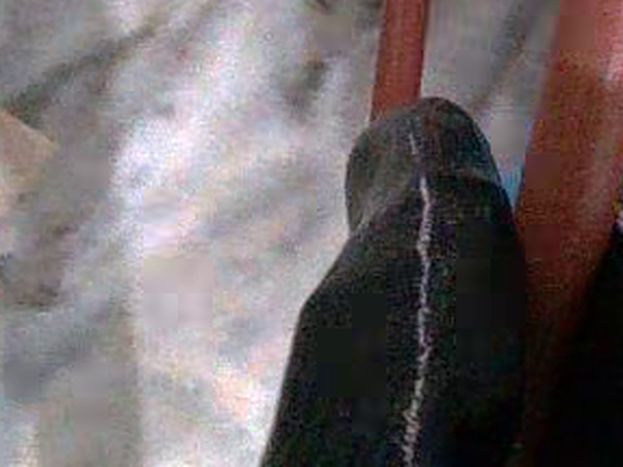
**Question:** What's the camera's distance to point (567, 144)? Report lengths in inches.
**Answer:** 2.5 inches from the camera.

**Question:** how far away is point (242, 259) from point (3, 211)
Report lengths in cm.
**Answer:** 20.4 centimetres

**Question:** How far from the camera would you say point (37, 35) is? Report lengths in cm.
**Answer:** The depth is 83.1 centimetres.

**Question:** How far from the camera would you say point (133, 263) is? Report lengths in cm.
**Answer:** Roughly 78.4 centimetres from the viewpoint.

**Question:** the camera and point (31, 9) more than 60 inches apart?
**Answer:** nope

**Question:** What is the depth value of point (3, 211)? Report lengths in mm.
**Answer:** I'd say 786 millimetres.

